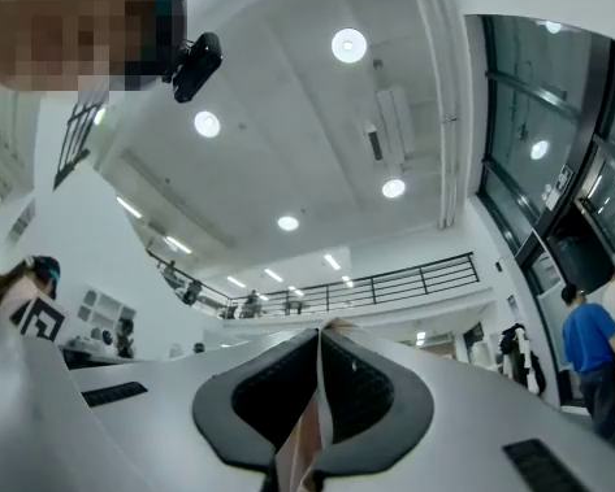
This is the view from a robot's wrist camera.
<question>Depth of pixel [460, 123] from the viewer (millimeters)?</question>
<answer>About 2570 millimeters.</answer>
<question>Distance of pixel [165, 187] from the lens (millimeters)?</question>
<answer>About 5659 millimeters.</answer>
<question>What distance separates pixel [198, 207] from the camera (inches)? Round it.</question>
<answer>About 246 inches.</answer>
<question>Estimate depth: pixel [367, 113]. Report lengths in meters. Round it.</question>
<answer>About 3.17 meters.</answer>
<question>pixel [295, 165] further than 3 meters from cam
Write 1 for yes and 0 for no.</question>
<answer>1</answer>
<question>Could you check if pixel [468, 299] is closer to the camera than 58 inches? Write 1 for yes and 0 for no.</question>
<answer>0</answer>
